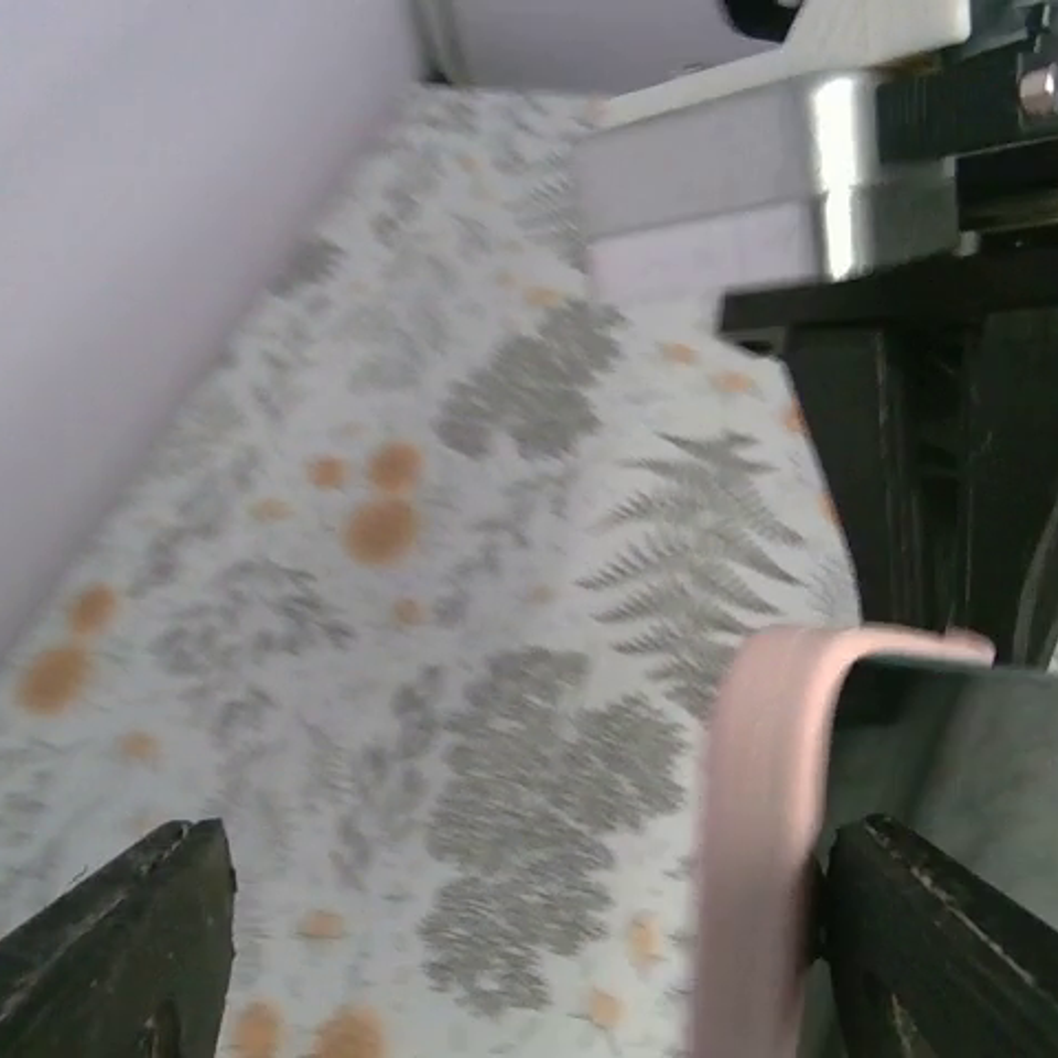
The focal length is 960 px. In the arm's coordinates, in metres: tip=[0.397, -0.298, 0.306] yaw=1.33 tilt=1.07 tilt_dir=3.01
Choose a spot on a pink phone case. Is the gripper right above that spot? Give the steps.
Pink phone case: pixel (774, 715)
Spot straight below the gripper: below the image
Error right in the image ~ 0.026 m
Error up in the image ~ 0.013 m
Image right, in the arm's axes = (cos(yaw), sin(yaw)) = (cos(1.33), sin(1.33)) = (0.238, 0.971)
Image up, in the arm's axes = (-sin(yaw), cos(yaw)) = (-0.971, 0.238)
Move = error right * image right + error up * image up = 0.026 * (0.238, 0.971) + 0.013 * (-0.971, 0.238) = (-0.006, 0.028) m
Goal = tip + move = (0.397, -0.298) + (-0.006, 0.028) = (0.391, -0.270) m
Length of the move = sqrt((-0.006)**2 + 0.028**2) = 0.029 m
Lined up (within 0.02 m)? 0.029 >= 0.02, so no
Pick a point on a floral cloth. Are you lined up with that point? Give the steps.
Floral cloth: pixel (468, 519)
Spot straight below the gripper: below the image
Error right in the image ~ -0.084 m
Error up in the image ~ 0.258 m
Image right, in the arm's axes = (cos(yaw), sin(yaw)) = (cos(1.33), sin(1.33)) = (0.238, 0.971)
Image up, in the arm's axes = (-sin(yaw), cos(yaw)) = (-0.971, 0.238)
Move = error right * image right + error up * image up = -0.084 * (0.238, 0.971) + 0.258 * (-0.971, 0.238) = (-0.271, -0.020) m
Goal = tip + move = (0.397, -0.298) + (-0.271, -0.020) = (0.126, -0.318) m
Length of the move = sqrt((-0.271)**2 + (-0.020)**2) = 0.272 m
Lined up (within 0.02 m)? 0.272 >= 0.02, so no
